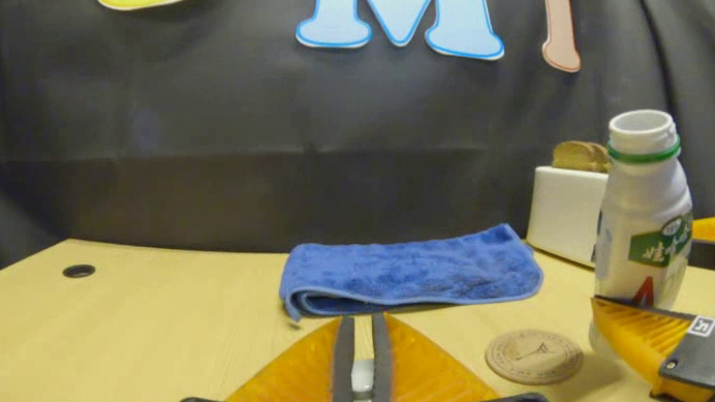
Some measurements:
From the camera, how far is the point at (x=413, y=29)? ~20.7 in
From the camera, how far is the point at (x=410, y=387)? ~3.5 in
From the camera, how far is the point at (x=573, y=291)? ~14.8 in
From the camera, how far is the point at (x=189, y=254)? ~21.6 in
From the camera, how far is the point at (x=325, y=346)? ~4.7 in
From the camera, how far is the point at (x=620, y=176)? ~5.7 in
